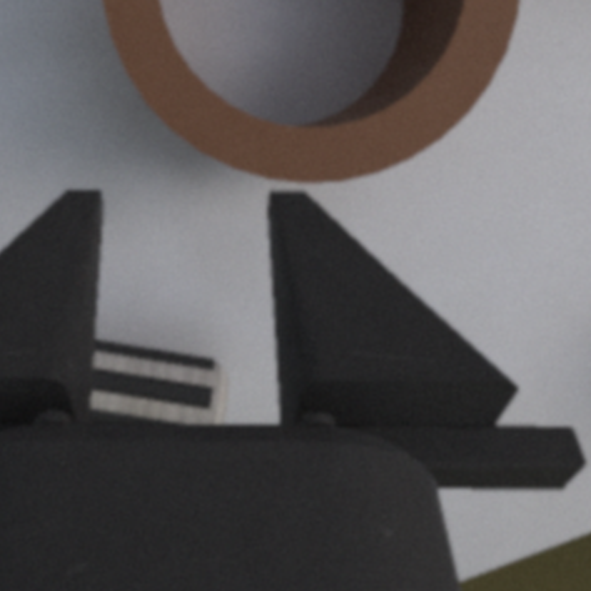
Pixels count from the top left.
Query: In this picture, how far from the camera is the screwdriver near [118, 377]?
Result: 8.3 inches.
Query: Range to the spot at pixel [410, 465]?
Result: 4.0 inches.
Query: Which one is closer up, the spot at pixel [220, 46] or the spot at pixel [542, 390]?
Result: The spot at pixel [220, 46].
Query: Depth estimate for the spot at pixel [380, 123], please.
Result: 7.2 inches.
Query: How far into the scene is the spot at pixel [203, 322], counting from the camera?
Result: 9.3 inches.
Query: How much distance lies between the spot at pixel [542, 390] and the screwdriver near [118, 377], point to point?
Result: 5.3 inches.
